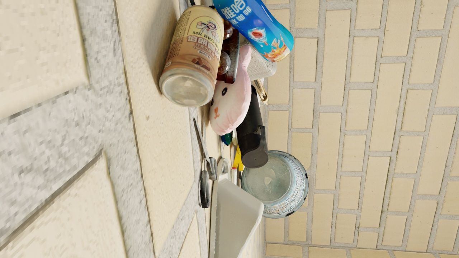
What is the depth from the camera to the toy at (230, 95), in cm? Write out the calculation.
Opposite edges: (244, 45), (222, 135)
Physical size across the view ~ 16.2 cm
Apparent size = sqrt((244 - 222)**2 + (135 - 45)**2) = 93 px
Focal length ~ 330 px
Depth = focal length * physical size / apparent size = 330 * 16.2 / 93 = 57.5 cm
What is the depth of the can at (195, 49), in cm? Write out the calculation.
Opposite edges: (203, 5), (182, 106)
Physical size across the view ~ 11.7 cm
Apparent size = sqrt((203 - 182)**2 + (106 - 5)**2) = 103 px
Depth = focal length * physical size / apparent size = 330 * 11.7 / 103 = 37.5 cm
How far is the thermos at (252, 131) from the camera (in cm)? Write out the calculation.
Opposite edges: (252, 85), (263, 165)
Physical size across the view ~ 19.3 cm
Apparent size = sqrt((263 - 252)**2 + (165 - 85)**2) = 81 px
Depth = focal length * physical size / apparent size = 330 * 19.3 / 81 = 78.6 cm
